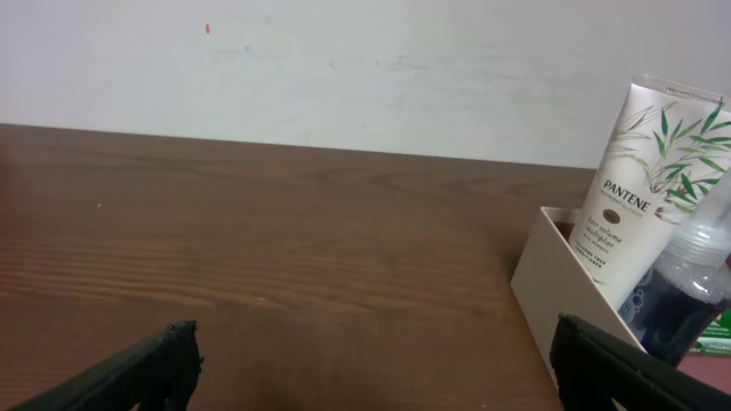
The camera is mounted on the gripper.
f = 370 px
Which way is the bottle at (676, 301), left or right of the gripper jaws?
Right.
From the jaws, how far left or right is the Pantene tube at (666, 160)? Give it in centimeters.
Right by 17.6 cm.
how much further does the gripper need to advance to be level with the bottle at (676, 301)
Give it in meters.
0.121 m.
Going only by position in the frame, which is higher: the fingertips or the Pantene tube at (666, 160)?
The Pantene tube at (666, 160).
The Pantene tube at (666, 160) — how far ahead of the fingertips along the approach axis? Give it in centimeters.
13.6 cm.
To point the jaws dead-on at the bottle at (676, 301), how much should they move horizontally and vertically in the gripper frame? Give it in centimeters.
Right by 20.6 cm / down by 9.2 cm.
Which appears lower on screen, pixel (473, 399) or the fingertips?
Pixel (473, 399).
